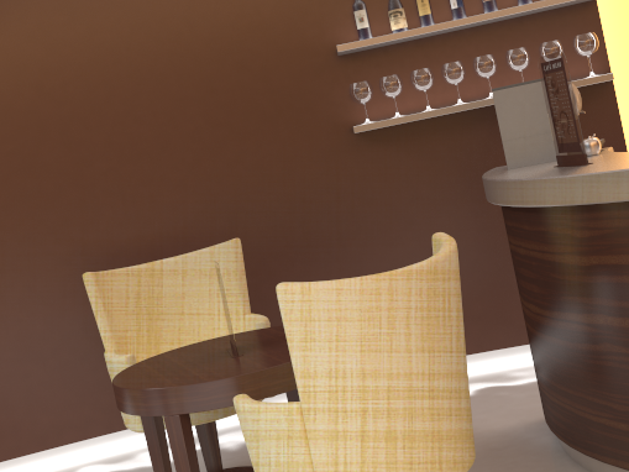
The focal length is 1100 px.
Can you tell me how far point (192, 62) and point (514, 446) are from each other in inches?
102

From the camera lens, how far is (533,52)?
5684 mm

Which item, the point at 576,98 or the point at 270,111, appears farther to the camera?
the point at 270,111

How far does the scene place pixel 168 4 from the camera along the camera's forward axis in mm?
5706

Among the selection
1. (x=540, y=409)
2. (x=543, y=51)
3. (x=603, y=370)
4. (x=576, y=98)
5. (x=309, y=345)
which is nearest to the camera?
(x=309, y=345)

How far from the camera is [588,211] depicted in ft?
11.9

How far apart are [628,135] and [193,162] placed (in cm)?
254

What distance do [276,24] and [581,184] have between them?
2.63 m

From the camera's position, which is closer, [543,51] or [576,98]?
[576,98]

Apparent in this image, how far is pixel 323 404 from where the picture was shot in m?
3.03

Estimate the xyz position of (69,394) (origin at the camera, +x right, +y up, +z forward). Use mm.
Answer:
(-1266, -818, 5702)

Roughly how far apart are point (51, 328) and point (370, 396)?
3.04 m

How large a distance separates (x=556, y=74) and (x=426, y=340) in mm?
1358

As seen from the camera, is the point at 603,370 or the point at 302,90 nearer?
the point at 603,370

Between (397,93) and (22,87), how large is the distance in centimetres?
194

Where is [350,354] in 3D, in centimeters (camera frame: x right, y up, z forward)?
(10, -32, 300)

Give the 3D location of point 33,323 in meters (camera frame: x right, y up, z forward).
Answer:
(-1.45, -0.45, 5.64)

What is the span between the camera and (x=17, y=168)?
5596 mm

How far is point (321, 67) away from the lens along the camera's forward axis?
5.79 m

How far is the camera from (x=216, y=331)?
504 centimetres

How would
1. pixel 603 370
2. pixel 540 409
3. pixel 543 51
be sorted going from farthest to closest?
pixel 543 51, pixel 540 409, pixel 603 370

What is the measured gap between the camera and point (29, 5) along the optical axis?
18.3 feet

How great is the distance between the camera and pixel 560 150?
4.09 meters
